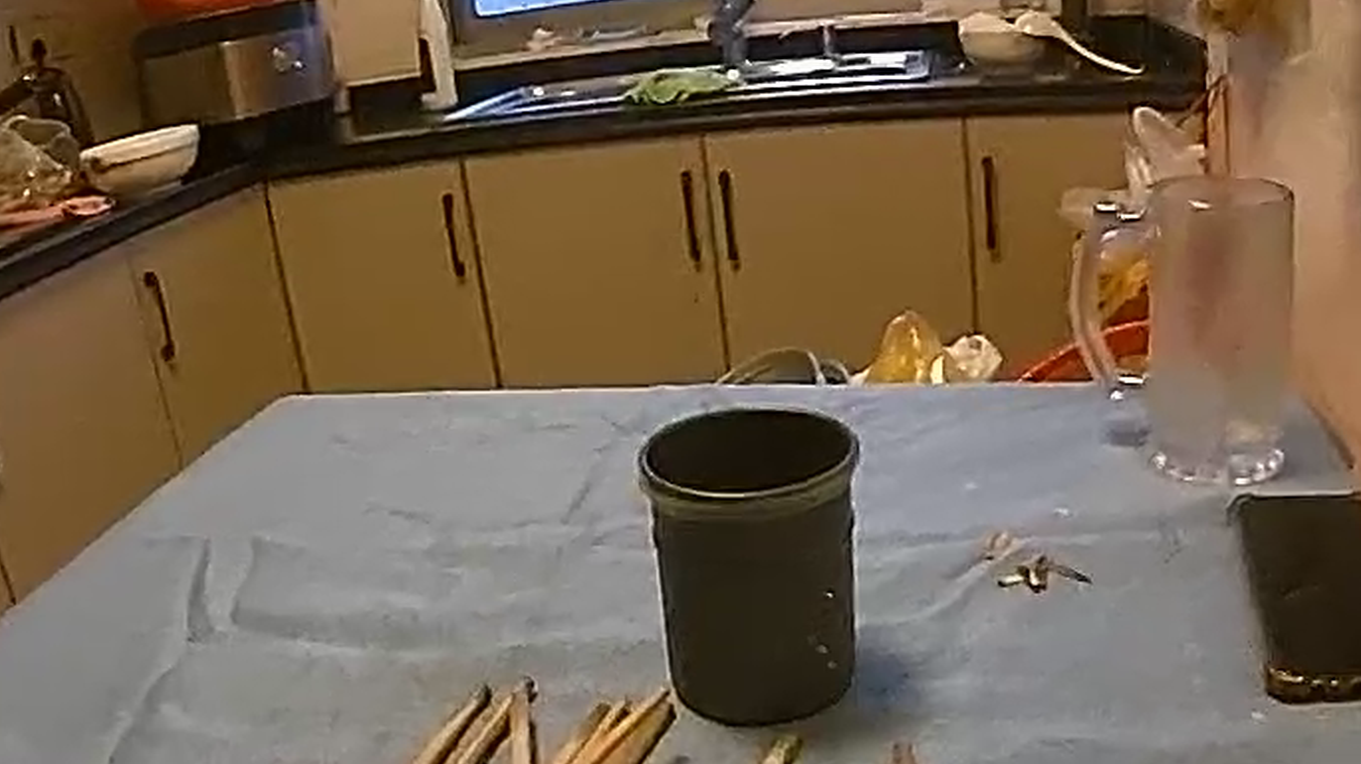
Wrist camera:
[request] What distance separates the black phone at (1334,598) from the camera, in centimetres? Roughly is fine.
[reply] 46 cm.
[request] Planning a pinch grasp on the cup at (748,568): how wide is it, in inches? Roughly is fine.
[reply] 3 in.
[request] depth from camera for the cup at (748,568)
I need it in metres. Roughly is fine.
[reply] 0.43 m.
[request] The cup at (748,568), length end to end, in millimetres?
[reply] 127 mm.
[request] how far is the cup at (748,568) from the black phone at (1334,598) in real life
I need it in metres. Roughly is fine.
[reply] 0.26 m.
